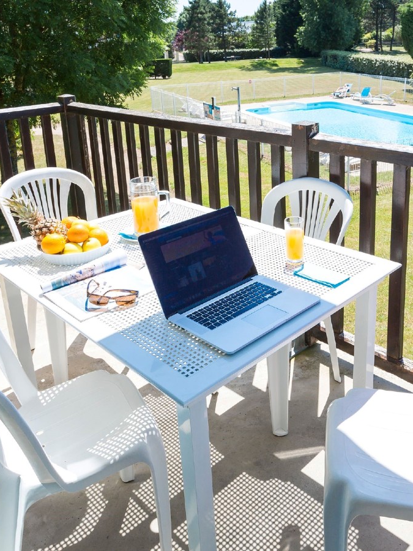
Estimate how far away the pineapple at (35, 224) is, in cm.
212.9
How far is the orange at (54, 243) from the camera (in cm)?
207.4
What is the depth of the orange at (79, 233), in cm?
211.9
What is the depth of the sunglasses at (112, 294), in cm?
182.7
